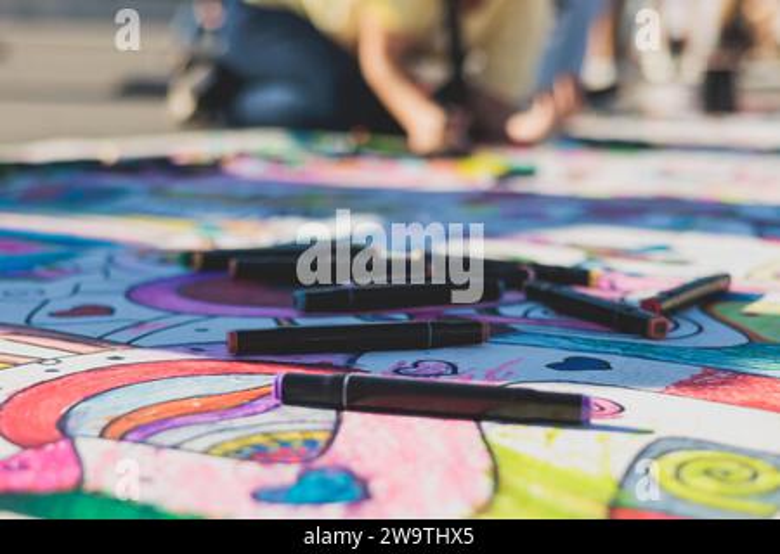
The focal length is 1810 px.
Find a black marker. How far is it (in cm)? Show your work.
Pixel: (430, 400)
Edges: (274, 386), (590, 411)
Size in pixels = sqrt((590 - 274)**2 + (411 - 386)**2) = 317 px
Real size ~ 14.5 cm
Distance = focal length * real size / size in pixels = 1810 * 14.5 / 317 = 82.8 cm
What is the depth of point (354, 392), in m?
0.836
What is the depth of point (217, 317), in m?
1.036
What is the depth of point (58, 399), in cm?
86.7
